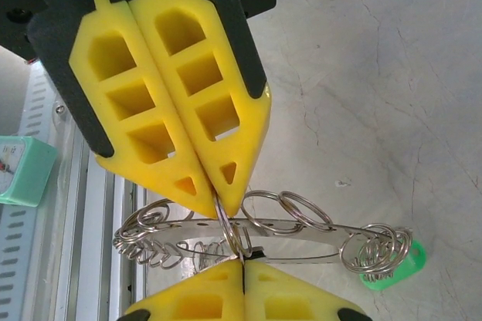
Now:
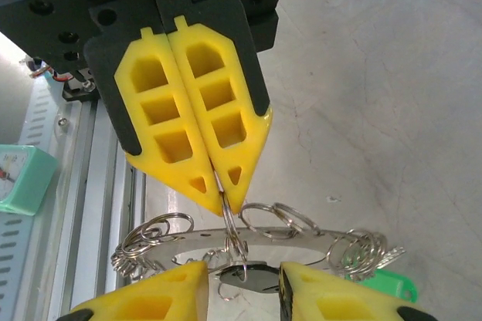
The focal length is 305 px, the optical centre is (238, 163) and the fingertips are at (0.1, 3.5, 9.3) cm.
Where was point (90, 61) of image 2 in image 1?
[37, 45]
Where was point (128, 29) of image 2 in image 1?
out of view
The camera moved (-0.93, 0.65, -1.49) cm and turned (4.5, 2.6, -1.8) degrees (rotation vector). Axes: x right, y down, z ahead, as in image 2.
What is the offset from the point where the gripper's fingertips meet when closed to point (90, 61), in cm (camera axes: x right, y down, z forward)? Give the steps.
Match in image 1: (37, 45)
Lens distortion: small
Without the rotation = (37, 45) rotated by (-4.5, -2.6, 1.8) degrees = (26, 62)
Disparity in x = 26 - 90 = -64 px
Pixels from centre = 26 - 238 = -212 px
Depth = (focal length * move right - pixels from centre * move ahead) / disparity = (305 * (-0.93) - (-212) * (-1.49)) / (-64) = (-283.65 - 315.88) / (-64) = -599.53 / (-64) = 9.4 cm
Right of the camera = (x - centre x) * depth / focal length = (90 - 238) * 9.4 / 305 = -4.6 cm
Down from the camera = (y - centre y) * depth / focal length = (61 - 163) * 9.4 / 305 = -3.1 cm
From the fingertips = (right, down, depth) - fingertips = (-4.6, -3.1, 9.4) - (0.1, 3.5, 9.3) = (-4.7, -6.6, 0.1) cm
Between the fingers? no
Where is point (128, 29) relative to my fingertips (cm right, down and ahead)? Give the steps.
Match in image 1: out of view, so can't triangulate
Estimated depth ~ 9.6 cm
Right of the camera = (x - centre x) * depth / focal length = (128 - 238) * 9.6 / 305 = -3.5 cm
Down from the camera = (y - centre y) * depth / focal length = (29 - 163) * 9.6 / 305 = -4.2 cm
From the fingertips = (right, down, depth) - fingertips = (-3.5, -4.2, 9.6) - (0.1, 3.5, 9.3) = (-3.6, -7.7, 0.3) cm
Between the fingers? no
